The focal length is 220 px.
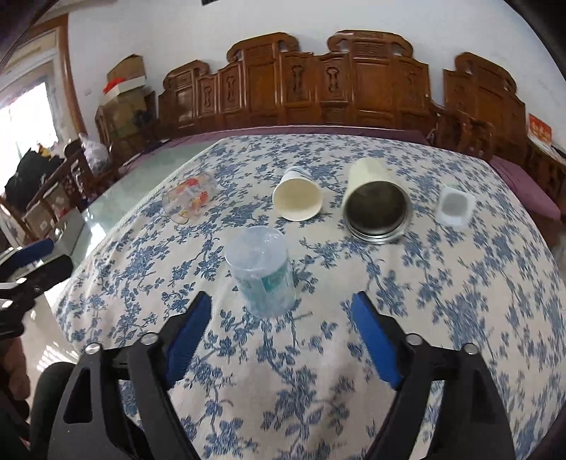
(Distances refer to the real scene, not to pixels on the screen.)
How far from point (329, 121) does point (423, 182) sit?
38.07 inches

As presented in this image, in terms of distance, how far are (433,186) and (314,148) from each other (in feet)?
1.08

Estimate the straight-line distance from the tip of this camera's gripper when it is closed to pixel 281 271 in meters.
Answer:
0.05

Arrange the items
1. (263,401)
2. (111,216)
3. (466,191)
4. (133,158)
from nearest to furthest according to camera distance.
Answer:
(263,401)
(466,191)
(111,216)
(133,158)

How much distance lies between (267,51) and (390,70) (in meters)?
0.78

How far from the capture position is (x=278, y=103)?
1203 mm

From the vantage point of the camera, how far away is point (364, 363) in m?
0.17

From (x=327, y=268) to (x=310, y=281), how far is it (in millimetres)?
28

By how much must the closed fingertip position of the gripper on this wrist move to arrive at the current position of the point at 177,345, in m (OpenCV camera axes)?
(-0.040, 0.003, -0.062)

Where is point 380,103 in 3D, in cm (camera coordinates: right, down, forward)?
(56.9, -77.9, 99.1)

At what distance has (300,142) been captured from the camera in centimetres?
59.9

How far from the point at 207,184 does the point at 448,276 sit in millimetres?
420

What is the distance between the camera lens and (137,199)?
0.51 meters

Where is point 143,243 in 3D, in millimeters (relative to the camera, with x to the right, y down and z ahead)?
(-254, 8, 342)

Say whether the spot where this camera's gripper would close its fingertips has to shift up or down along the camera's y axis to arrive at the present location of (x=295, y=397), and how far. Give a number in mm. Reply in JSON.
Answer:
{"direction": "down", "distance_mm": 101}

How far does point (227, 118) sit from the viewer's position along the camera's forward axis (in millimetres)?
1368

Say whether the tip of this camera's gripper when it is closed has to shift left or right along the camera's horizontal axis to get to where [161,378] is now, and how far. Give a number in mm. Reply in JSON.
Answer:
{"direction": "left", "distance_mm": 39}

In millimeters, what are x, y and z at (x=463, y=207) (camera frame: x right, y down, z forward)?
(287, -48, 251)

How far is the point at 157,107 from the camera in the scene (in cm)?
152.4

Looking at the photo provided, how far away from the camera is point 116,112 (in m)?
1.22

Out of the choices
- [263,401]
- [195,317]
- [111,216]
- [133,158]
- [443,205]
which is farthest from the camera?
[133,158]

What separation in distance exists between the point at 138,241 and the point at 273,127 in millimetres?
1131

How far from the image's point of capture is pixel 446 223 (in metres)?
0.28

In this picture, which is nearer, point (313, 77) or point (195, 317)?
point (195, 317)

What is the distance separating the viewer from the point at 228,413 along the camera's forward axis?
5.67 inches

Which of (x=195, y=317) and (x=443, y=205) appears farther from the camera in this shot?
(x=443, y=205)
